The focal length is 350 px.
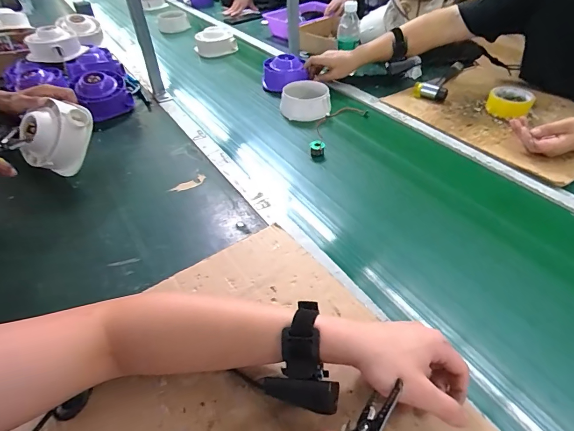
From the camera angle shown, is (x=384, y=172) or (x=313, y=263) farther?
(x=384, y=172)

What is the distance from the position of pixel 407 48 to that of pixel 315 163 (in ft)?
1.598

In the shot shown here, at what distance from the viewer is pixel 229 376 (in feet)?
1.291

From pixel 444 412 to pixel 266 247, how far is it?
1.012 ft

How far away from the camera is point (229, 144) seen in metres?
0.769

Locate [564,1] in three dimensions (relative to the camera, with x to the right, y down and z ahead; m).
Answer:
(0.636, -0.489, 0.811)

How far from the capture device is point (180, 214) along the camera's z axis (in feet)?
2.002

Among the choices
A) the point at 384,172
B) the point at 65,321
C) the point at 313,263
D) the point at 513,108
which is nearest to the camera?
the point at 65,321

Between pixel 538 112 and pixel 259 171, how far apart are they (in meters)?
0.673

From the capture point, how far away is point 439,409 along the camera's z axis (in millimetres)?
314

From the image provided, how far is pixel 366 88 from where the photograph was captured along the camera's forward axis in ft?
3.214

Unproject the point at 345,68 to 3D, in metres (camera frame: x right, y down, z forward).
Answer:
(0.163, -0.411, 0.992)

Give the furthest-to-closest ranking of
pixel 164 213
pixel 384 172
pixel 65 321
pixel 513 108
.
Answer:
pixel 513 108, pixel 384 172, pixel 164 213, pixel 65 321

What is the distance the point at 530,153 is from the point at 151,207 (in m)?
0.733

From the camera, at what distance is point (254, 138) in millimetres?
807

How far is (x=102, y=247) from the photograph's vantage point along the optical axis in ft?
1.802

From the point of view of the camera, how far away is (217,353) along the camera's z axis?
358 millimetres

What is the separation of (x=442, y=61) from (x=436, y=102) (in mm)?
229

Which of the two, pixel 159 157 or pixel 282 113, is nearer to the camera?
pixel 159 157

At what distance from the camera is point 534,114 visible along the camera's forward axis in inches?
32.38

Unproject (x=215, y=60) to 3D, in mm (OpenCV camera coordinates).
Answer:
(-239, -515, 1177)

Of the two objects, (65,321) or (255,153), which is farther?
(255,153)

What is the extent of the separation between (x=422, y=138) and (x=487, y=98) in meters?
0.210
